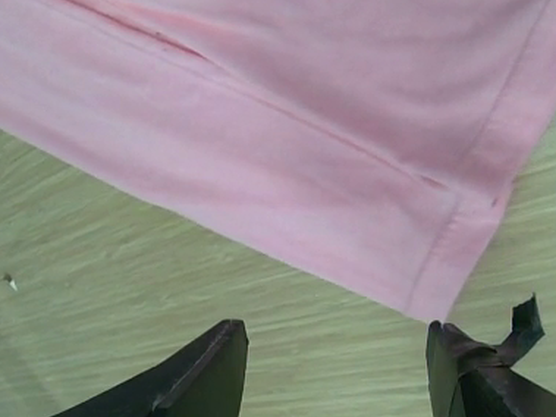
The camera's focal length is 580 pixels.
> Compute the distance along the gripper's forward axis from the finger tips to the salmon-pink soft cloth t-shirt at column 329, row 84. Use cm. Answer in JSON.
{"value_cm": 16}
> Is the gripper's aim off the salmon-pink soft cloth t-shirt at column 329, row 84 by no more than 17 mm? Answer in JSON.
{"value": false}
